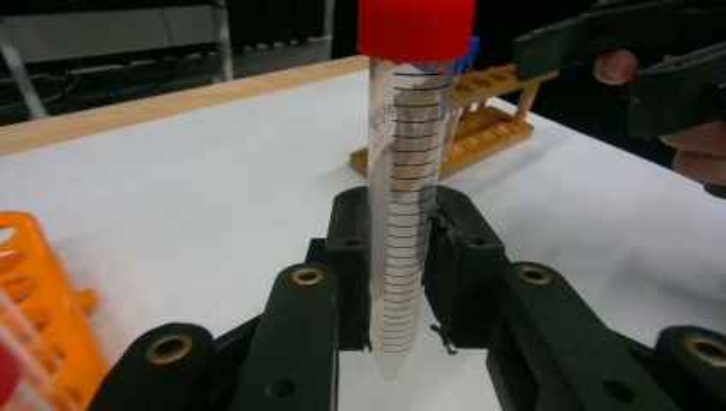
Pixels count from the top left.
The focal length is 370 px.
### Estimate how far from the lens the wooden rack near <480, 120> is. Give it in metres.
I'd say 0.445 metres.

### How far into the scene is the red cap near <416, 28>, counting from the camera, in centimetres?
It's about 6.1 centimetres away.

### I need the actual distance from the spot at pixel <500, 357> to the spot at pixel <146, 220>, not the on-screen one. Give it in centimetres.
~27.6 centimetres

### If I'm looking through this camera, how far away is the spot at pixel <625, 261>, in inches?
I'd say 12.1 inches.

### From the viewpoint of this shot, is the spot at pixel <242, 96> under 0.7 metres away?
yes

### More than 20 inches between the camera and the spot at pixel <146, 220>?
no

